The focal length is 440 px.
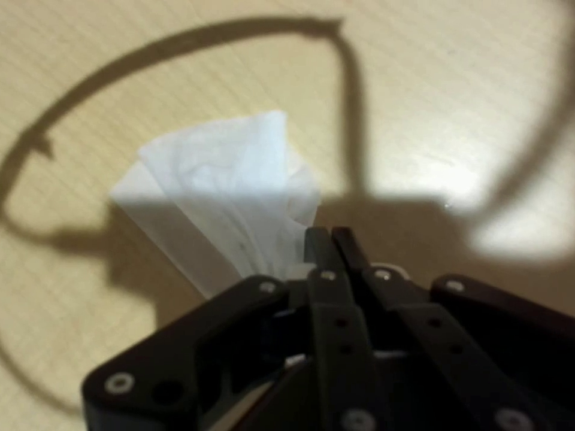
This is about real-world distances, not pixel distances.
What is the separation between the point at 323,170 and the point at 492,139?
0.071m

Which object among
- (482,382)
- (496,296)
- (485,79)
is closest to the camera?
(482,382)

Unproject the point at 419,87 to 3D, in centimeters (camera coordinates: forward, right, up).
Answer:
(19.5, 5.7, 5.5)

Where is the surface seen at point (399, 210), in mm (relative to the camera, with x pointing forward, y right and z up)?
(195, 48, 2)

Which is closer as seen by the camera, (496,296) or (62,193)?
(496,296)

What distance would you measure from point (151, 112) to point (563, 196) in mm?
183

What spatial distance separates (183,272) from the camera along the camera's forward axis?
7.97 inches

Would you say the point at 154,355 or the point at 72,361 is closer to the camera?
the point at 154,355

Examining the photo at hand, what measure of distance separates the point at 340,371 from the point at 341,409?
1.1 cm

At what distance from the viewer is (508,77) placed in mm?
192

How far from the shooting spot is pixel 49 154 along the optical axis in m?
0.210

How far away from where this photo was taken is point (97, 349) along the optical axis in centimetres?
20.5

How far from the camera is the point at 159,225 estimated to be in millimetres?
204

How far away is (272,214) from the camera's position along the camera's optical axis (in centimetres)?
19.7

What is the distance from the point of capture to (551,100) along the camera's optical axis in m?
0.190

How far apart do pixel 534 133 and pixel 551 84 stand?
0.070 feet

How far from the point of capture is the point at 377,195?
0.643 ft

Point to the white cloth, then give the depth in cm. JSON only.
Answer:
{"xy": [226, 170], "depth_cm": 19.8}
